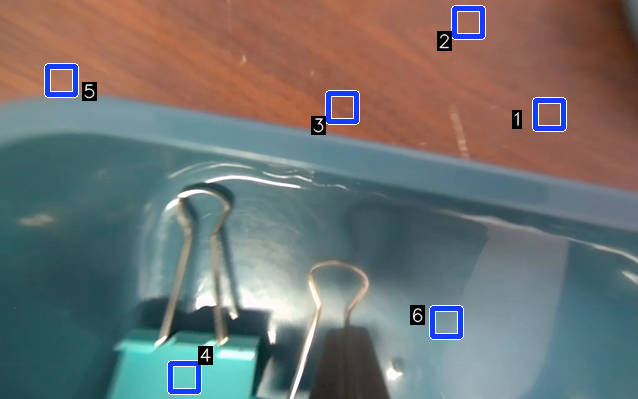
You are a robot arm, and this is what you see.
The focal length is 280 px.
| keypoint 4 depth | 121 mm |
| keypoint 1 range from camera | 110 mm |
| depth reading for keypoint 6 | 126 mm |
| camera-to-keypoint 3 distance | 112 mm |
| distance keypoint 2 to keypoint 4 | 175 mm |
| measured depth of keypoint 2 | 105 mm |
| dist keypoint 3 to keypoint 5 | 113 mm |
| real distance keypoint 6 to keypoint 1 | 93 mm |
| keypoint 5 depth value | 114 mm |
